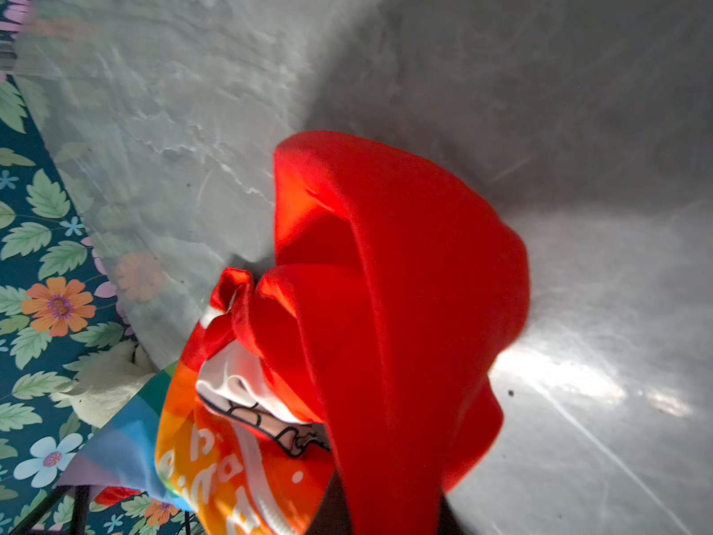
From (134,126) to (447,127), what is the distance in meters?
0.292

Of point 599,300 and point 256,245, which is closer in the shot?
point 599,300

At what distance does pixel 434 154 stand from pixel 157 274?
37.5 cm

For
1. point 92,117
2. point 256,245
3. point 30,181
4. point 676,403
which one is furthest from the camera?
point 30,181

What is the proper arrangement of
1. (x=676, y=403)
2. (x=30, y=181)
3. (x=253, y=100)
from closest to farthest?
1. (x=676, y=403)
2. (x=253, y=100)
3. (x=30, y=181)

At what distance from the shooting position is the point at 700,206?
80 millimetres

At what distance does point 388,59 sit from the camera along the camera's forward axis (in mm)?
119

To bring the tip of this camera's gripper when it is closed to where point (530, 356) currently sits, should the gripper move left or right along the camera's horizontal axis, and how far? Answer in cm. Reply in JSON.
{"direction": "right", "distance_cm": 7.0}

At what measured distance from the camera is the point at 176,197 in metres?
0.273

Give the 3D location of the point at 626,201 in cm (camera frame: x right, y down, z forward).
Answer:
(8.4, -1.9, 9.0)

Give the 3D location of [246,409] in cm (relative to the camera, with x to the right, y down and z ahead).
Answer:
(-8.6, 10.3, 24.0)

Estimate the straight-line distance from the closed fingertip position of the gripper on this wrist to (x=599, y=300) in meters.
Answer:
0.091

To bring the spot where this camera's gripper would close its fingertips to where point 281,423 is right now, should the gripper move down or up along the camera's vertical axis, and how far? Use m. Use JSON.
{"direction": "down", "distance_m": 0.070}

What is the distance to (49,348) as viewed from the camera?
58.1 centimetres

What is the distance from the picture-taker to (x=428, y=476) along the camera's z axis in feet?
0.217

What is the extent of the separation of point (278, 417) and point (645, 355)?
231mm

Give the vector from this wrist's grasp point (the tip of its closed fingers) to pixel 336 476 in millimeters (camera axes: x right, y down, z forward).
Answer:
(-9, -3, -25)

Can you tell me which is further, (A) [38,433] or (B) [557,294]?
(A) [38,433]

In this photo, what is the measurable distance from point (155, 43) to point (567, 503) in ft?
1.158

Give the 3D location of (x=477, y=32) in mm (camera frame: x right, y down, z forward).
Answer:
(41, -74, 98)

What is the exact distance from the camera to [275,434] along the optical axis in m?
0.249

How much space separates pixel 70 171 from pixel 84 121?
14.8 centimetres

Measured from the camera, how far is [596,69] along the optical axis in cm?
8.4

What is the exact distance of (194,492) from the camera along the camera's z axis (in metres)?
0.242

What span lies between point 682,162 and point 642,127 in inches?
0.55

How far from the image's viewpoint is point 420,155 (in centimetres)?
12.4

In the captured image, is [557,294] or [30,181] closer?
[557,294]
